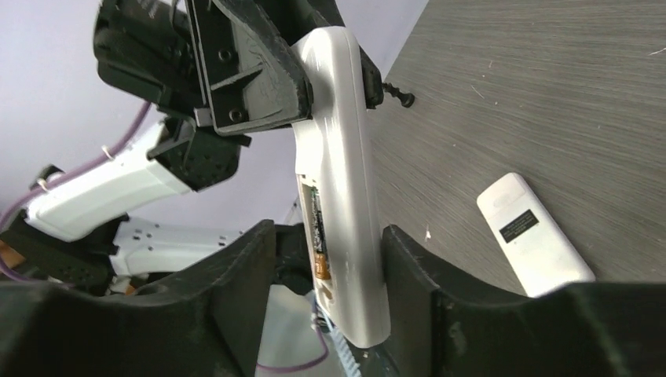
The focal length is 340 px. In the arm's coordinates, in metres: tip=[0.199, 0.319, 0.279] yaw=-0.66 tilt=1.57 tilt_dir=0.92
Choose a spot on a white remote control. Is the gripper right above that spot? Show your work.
White remote control: at (549, 266)
Going straight down, the gripper lands at: (328, 228)
Error right in the picture ≈ -0.010 m (as if seen from straight overhead; perspective puts the point's pixel right of the landing spot)
Error up in the picture ≈ 0.055 m (as if seen from straight overhead; perspective puts the point's pixel below the landing spot)
Picture right, in the arm's axes = (cos(yaw), sin(yaw)) = (cos(-0.66), sin(-0.66)) = (0.790, -0.613)
Picture up, in the arm's axes = (-sin(yaw), cos(yaw)) = (0.613, 0.790)
Move = error right · picture right + error up · picture up = -0.010 · (0.790, -0.613) + 0.055 · (0.613, 0.790) = (0.026, 0.050) m
Goal = tip + move = (0.199, 0.319) + (0.026, 0.050) = (0.225, 0.369) m
Distance to move = √(0.026² + 0.050²) = 0.056 m
Lined up (within 0.02 m)? 0.056 ≥ 0.02, so no
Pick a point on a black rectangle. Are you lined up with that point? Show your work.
Black rectangle: at (525, 221)
Going straight down, the gripper lands at: (328, 228)
Error right in the picture ≈ -0.013 m (as if seen from straight overhead; perspective puts the point's pixel right of the landing spot)
Error up in the picture ≈ 0.103 m
Picture right, in the arm's axes = (cos(yaw), sin(yaw)) = (cos(-0.66), sin(-0.66)) = (0.790, -0.613)
Picture up, in the arm's axes = (-sin(yaw), cos(yaw)) = (0.613, 0.790)
Move = error right · picture right + error up · picture up = -0.013 · (0.790, -0.613) + 0.103 · (0.613, 0.790) = (0.053, 0.089) m
Goal = tip + move = (0.199, 0.319) + (0.053, 0.089) = (0.252, 0.408) m
Distance to move = √(0.053² + 0.089²) = 0.104 m
Lined up (within 0.02 m)? 0.104 ≥ 0.02, so no
